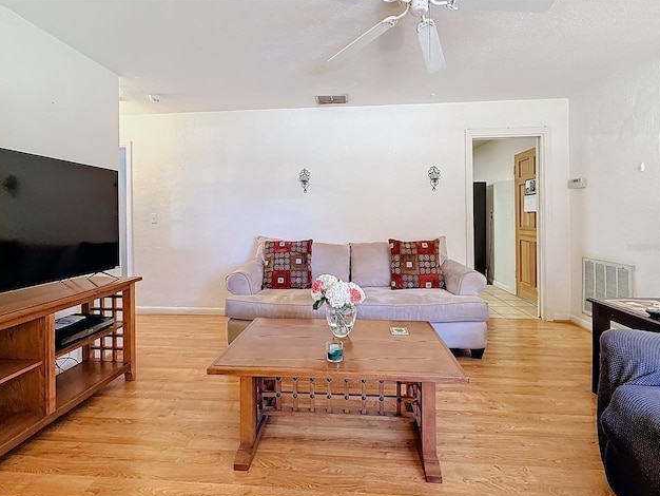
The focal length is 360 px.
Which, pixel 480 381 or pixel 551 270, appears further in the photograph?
pixel 551 270

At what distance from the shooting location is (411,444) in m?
1.70

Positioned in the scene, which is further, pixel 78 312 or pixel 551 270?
pixel 551 270

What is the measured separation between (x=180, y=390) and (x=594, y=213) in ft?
12.4

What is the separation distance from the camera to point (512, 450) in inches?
65.0

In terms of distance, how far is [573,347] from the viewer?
9.80ft

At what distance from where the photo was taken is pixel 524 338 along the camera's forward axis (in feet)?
10.7

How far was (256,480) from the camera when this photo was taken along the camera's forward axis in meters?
1.46

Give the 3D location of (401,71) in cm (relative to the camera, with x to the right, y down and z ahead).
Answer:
(58, -145, 296)

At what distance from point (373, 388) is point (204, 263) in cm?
262

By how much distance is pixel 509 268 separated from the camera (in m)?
5.44

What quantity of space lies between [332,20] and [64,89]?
192cm

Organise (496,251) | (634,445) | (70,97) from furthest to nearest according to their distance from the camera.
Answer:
(496,251), (70,97), (634,445)

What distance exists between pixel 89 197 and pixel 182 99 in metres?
1.81

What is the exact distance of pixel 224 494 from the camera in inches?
54.6

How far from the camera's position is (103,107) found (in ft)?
9.46

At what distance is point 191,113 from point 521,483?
4230 mm

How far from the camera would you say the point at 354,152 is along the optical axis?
393cm

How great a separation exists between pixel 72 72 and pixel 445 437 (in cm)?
335

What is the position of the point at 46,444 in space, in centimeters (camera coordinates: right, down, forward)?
(-134, 93, 170)

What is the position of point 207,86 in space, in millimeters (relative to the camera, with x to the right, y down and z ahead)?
(-1103, -1452, 3228)

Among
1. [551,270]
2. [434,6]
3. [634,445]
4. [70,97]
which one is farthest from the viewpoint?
[551,270]

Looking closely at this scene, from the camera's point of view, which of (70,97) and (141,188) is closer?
(70,97)
